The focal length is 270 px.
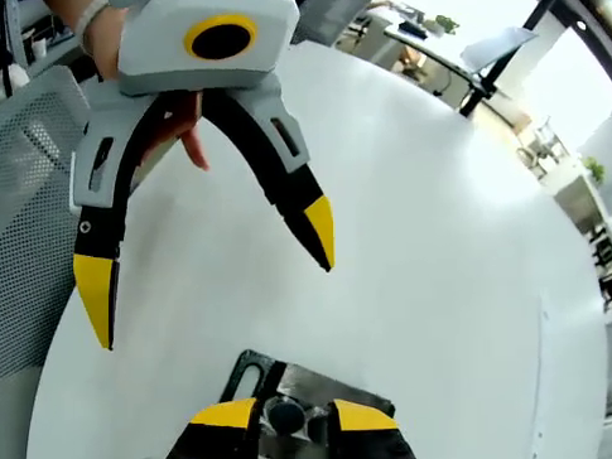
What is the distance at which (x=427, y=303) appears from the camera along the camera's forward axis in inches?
9.88

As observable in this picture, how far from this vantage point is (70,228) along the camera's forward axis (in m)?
0.190

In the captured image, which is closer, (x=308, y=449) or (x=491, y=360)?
(x=308, y=449)

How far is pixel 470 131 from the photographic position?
54.7cm

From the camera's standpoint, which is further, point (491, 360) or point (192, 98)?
point (491, 360)

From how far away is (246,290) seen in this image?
0.211m

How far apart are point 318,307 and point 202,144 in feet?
0.720

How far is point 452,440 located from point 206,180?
0.370m

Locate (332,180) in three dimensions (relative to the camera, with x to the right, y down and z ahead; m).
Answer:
(0.030, -0.056, 0.300)

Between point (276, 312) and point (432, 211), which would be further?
point (432, 211)

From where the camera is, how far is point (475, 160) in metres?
0.464

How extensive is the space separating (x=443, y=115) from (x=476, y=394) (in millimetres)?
570

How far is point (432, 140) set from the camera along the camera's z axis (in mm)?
436

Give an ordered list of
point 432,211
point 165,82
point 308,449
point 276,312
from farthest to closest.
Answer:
point 432,211
point 276,312
point 308,449
point 165,82

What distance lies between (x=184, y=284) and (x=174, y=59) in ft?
0.561

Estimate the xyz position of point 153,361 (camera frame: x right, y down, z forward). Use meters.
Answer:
(-0.116, 0.097, 0.161)

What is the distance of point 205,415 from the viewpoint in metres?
0.071

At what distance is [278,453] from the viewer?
0.385 feet

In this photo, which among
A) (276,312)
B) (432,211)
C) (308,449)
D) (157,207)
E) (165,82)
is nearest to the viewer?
(165,82)

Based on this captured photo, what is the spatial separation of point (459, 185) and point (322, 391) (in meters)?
0.385

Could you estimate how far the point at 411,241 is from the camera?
0.287 metres

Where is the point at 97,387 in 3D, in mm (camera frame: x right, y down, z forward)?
(-164, 117, 134)

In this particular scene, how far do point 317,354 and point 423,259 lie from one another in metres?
0.163
